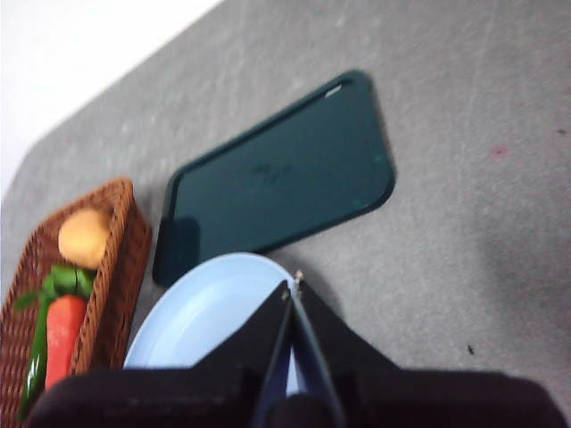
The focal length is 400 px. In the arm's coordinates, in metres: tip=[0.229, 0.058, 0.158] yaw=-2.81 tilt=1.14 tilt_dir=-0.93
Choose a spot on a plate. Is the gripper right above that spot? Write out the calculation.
Plate: at (211, 302)
Spot straight below the gripper: (442, 412)
Error right in the picture: about -0.180 m
Error up in the picture: about 0.108 m
Picture right, in the arm's axes = (cos(yaw), sin(yaw)) = (cos(-2.81), sin(-2.81)) = (-0.946, -0.326)
Picture up, in the arm's axes = (-sin(yaw), cos(yaw)) = (0.326, -0.946)
Move = error right * picture right + error up * picture up = -0.180 * (-0.946, -0.326) + 0.108 * (0.326, -0.946) = (0.205, -0.043) m
Target = tip + move = (0.229, 0.058) + (0.205, -0.043) = (0.434, 0.015) m
Length of the move = sqrt(0.205^2 + (-0.043)^2) = 0.209 m
Lined up (within 0.02 m)? 0.209 >= 0.02, so no
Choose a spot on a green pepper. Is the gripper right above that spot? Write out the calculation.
Green pepper: at (34, 379)
Spot straight below the gripper: (442, 412)
Error right in the picture: about -0.390 m
Error up in the picture: about 0.069 m
Picture right, in the arm's axes = (cos(yaw), sin(yaw)) = (cos(-2.81), sin(-2.81)) = (-0.946, -0.326)
Picture up, in the arm's axes = (-sin(yaw), cos(yaw)) = (0.326, -0.946)
Move = error right * picture right + error up * picture up = -0.390 * (-0.946, -0.326) + 0.069 * (0.326, -0.946) = (0.391, 0.062) m
Target = tip + move = (0.229, 0.058) + (0.391, 0.062) = (0.620, 0.120) m
Length of the move = sqrt(0.391^2 + 0.062^2) = 0.396 m
Lined up (within 0.02 m)? 0.396 >= 0.02, so no
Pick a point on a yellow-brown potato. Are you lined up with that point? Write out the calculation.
Yellow-brown potato: at (84, 232)
Spot straight below the gripper: (442, 412)
Error right in the picture: about -0.319 m
Error up in the picture: about 0.202 m
Picture right, in the arm's axes = (cos(yaw), sin(yaw)) = (cos(-2.81), sin(-2.81)) = (-0.946, -0.326)
Picture up, in the arm's axes = (-sin(yaw), cos(yaw)) = (0.326, -0.946)
Move = error right * picture right + error up * picture up = -0.319 * (-0.946, -0.326) + 0.202 * (0.326, -0.946) = (0.368, -0.087) m
Target = tip + move = (0.229, 0.058) + (0.368, -0.087) = (0.597, -0.029) m
Length of the move = sqrt(0.368^2 + (-0.087)^2) = 0.378 m
Lined up (within 0.02 m)? 0.378 >= 0.02, so no
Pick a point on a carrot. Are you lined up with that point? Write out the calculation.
Carrot: at (66, 311)
Spot straight below the gripper: (442, 412)
Error right in the picture: about -0.338 m
Error up in the picture: about 0.124 m
Picture right, in the arm's axes = (cos(yaw), sin(yaw)) = (cos(-2.81), sin(-2.81)) = (-0.946, -0.326)
Picture up, in the arm's axes = (-sin(yaw), cos(yaw)) = (0.326, -0.946)
Move = error right * picture right + error up * picture up = -0.338 * (-0.946, -0.326) + 0.124 * (0.326, -0.946) = (0.360, -0.007) m
Target = tip + move = (0.229, 0.058) + (0.360, -0.007) = (0.589, 0.051) m
Length of the move = sqrt(0.360^2 + (-0.007)^2) = 0.360 m
Lined up (within 0.02 m)? 0.360 >= 0.02, so no
